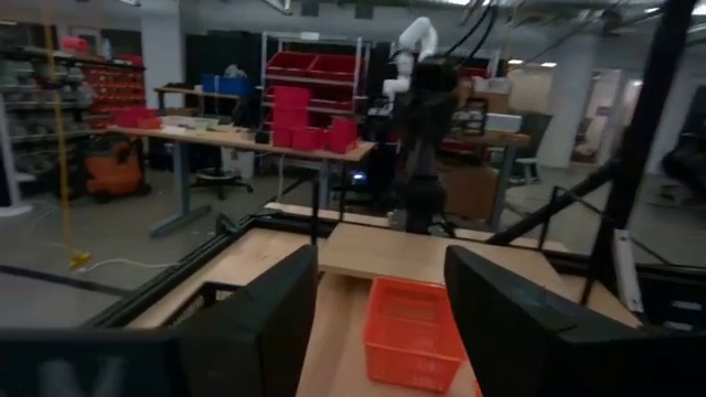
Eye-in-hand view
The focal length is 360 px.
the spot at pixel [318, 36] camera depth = 460 centimetres
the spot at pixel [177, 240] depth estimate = 281 centimetres
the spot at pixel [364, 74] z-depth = 421 centimetres
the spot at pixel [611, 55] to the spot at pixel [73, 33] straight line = 619 centimetres
